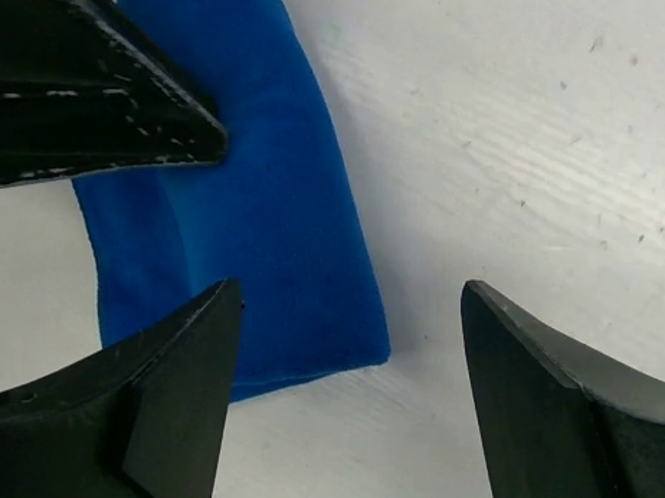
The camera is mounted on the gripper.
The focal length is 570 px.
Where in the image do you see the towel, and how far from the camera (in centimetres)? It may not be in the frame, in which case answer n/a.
<251, 196>, 18.7 cm
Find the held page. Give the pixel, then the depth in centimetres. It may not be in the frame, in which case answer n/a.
n/a
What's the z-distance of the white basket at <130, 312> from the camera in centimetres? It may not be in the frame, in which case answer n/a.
n/a
